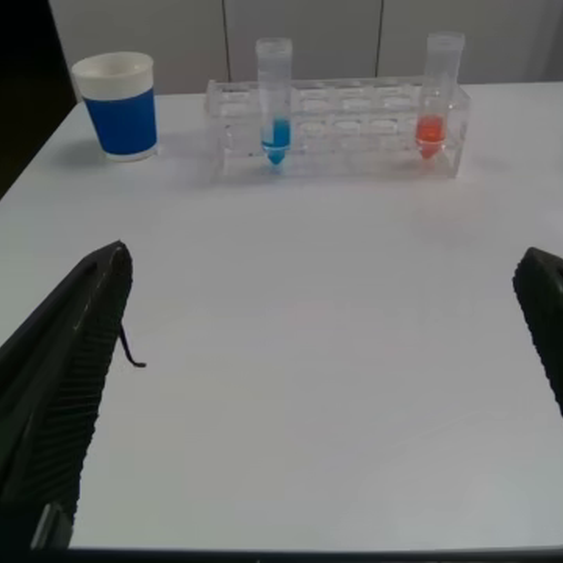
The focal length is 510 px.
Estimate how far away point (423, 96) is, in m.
0.471
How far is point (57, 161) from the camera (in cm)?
52.9
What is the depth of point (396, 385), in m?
0.301
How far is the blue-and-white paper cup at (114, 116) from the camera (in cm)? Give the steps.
True size ≈ 10.7 cm
Endpoints: (111, 54), (117, 160)
Size in the image = √((117 - 111)² + (160 - 54)²) = 106 px
Distance = focal length · true size / size in the image = 510 · 10.7 / 106 = 51.5 cm
